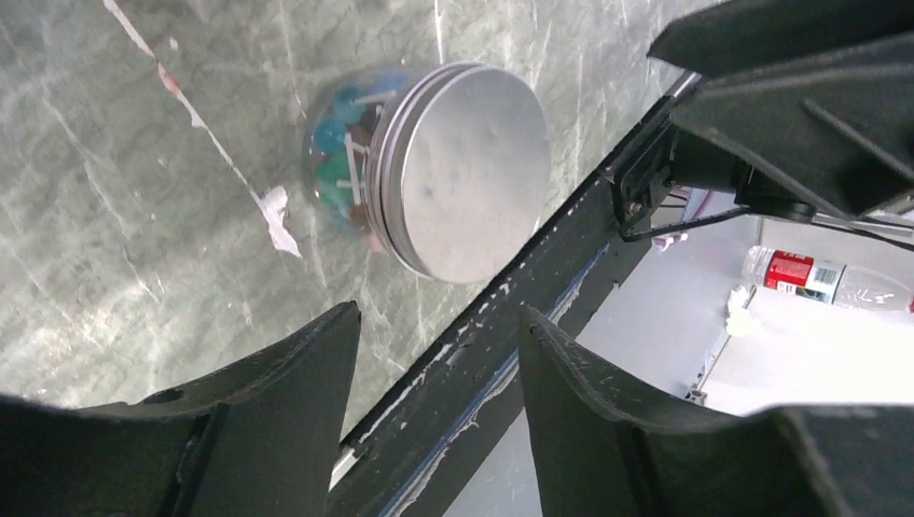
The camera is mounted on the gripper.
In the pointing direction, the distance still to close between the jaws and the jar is 0.044m.
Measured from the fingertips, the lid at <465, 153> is 0.058m away.
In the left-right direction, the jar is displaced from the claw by 0.004m to the left.
